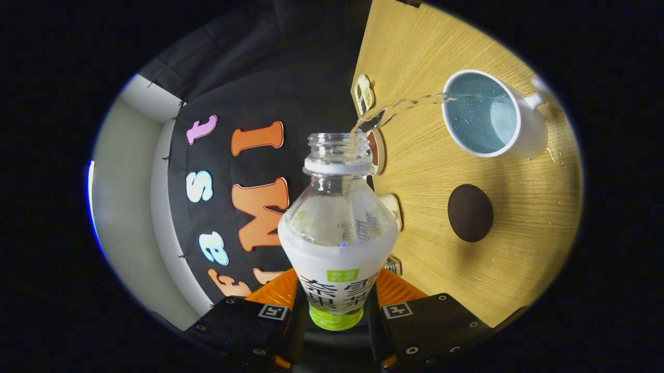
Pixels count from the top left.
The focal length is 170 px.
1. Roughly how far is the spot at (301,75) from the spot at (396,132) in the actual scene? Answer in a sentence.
distance from the spot at (301,75) to the spot at (396,132) is roughly 80.0 centimetres
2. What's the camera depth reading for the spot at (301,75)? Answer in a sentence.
From the viewpoint of this photo, the spot at (301,75) is 76.4 centimetres away.
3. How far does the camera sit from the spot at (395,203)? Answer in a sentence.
Looking through the camera, the spot at (395,203) is about 45.0 centimetres away.
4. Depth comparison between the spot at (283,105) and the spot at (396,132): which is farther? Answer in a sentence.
Between the spot at (396,132) and the spot at (283,105), the one that lies farther from the camera is the spot at (283,105).
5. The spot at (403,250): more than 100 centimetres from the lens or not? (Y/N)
N
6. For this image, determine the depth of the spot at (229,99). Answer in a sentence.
The range from the camera to the spot at (229,99) is 77.7 centimetres.
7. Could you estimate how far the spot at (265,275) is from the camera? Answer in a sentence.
The estimated depth of the spot at (265,275) from the camera is 72.3 centimetres.
